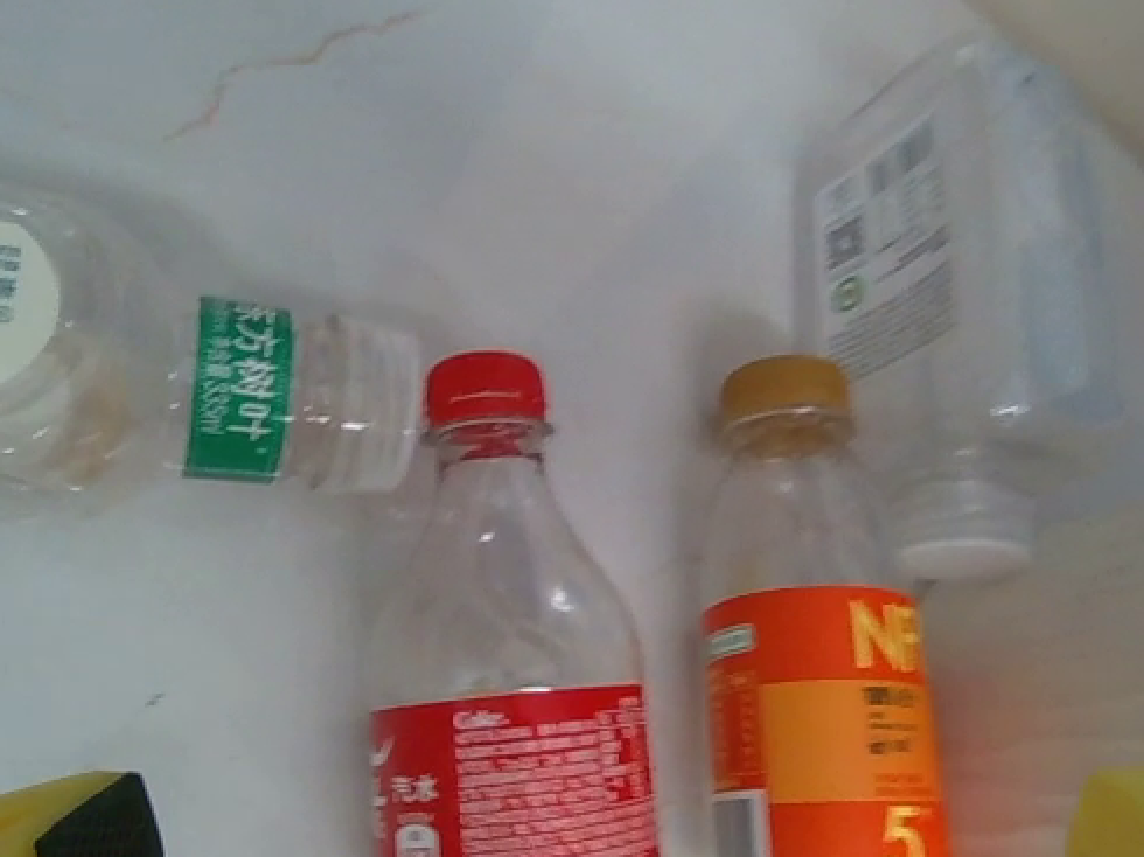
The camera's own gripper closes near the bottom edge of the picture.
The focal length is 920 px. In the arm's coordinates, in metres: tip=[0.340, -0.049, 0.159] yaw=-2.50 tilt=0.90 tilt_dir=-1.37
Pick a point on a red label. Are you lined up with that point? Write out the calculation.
Red label: pixel (512, 797)
Spot straight below the gripper: (324, 808)
Gap right in the image ≈ 0.023 m
Gap up in the image ≈ 0.003 m
Image right, in the arm's axes = (cos(yaw), sin(yaw)) = (cos(-2.50), sin(-2.50)) = (-0.801, -0.598)
Image up, in the arm's axes = (-sin(yaw), cos(yaw)) = (0.598, -0.801)
Move = gap right · image right + gap up · image up = 0.023 · (-0.801, -0.598) + 0.003 · (0.598, -0.801) = (-0.017, -0.016) m
Target = tip + move = (0.340, -0.049) + (-0.017, -0.016) = (0.323, -0.065) m
Distance to move = √((-0.017)² + (-0.016)²) = 0.023 m
Lined up (within 0.02 m)? 0.023 ≥ 0.02, so no
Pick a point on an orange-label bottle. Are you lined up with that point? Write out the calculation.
Orange-label bottle: pixel (829, 809)
Spot straight below the gripper: (324, 808)
Gap right in the image ≈ 0.103 m
Gap up in the image ≈ -0.001 m
Image right, in the arm's axes = (cos(yaw), sin(yaw)) = (cos(-2.50), sin(-2.50)) = (-0.801, -0.598)
Image up, in the arm's axes = (-sin(yaw), cos(yaw)) = (0.598, -0.801)
Move = gap right · image right + gap up · image up = 0.103 · (-0.801, -0.598) + (-0.001) · (0.598, -0.801) = (-0.083, -0.061) m
Target = tip + move = (0.340, -0.049) + (-0.083, -0.061) = (0.257, -0.110) m
Distance to move = √((-0.083)² + (-0.061)²) = 0.103 m
Lined up (within 0.02 m)? 0.103 ≥ 0.02, so no
